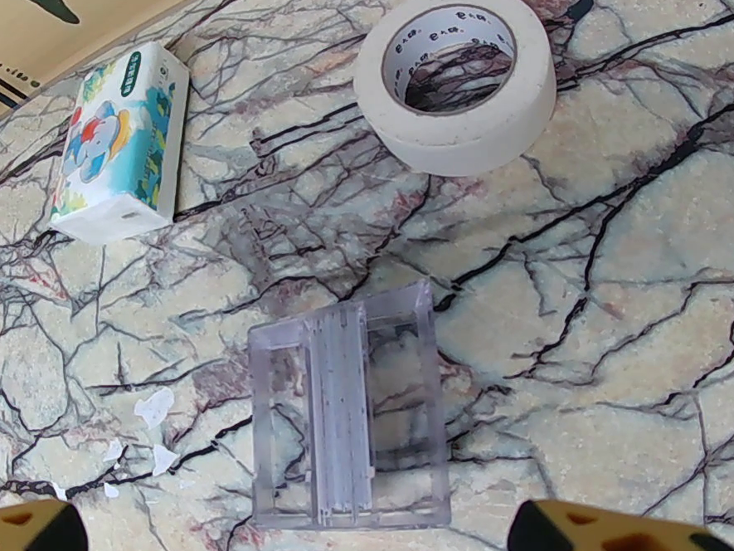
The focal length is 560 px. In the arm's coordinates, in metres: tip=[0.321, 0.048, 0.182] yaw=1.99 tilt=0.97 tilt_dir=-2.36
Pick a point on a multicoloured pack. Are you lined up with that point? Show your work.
Multicoloured pack: pixel (117, 188)
Where the gripper would land, going straight down: (484, 456)
Gap right in the image ≈ -0.210 m
Gap up in the image ≈ 0.170 m
Image right, in the arm's axes = (cos(yaw), sin(yaw)) = (cos(1.99), sin(1.99)) = (-0.407, 0.913)
Image up, in the arm's axes = (-sin(yaw), cos(yaw)) = (-0.913, -0.407)
Move = gap right · image right + gap up · image up = -0.210 · (-0.407, 0.913) + 0.170 · (-0.913, -0.407) = (-0.070, -0.261) m
Goal = tip + move = (0.321, 0.048) + (-0.070, -0.261) = (0.251, -0.213) m
Distance to move = √((-0.070)² + (-0.261)²) = 0.270 m
Lined up (within 0.02 m)? 0.270 ≥ 0.02, so no
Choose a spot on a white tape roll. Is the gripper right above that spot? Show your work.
White tape roll: pixel (489, 105)
Where the gripper would land, going straight down: (484, 456)
Gap right in the image ≈ 0.027 m
Gap up in the image ≈ 0.171 m
Image right, in the arm's axes = (cos(yaw), sin(yaw)) = (cos(1.99), sin(1.99)) = (-0.407, 0.913)
Image up, in the arm's axes = (-sin(yaw), cos(yaw)) = (-0.913, -0.407)
Move = gap right · image right + gap up · image up = 0.027 · (-0.407, 0.913) + 0.171 · (-0.913, -0.407) = (-0.167, -0.045) m
Goal = tip + move = (0.321, 0.048) + (-0.167, -0.045) = (0.154, 0.003) m
Distance to move = √((-0.167)² + (-0.045)²) = 0.173 m
Lined up (within 0.02 m)? 0.173 ≥ 0.02, so no
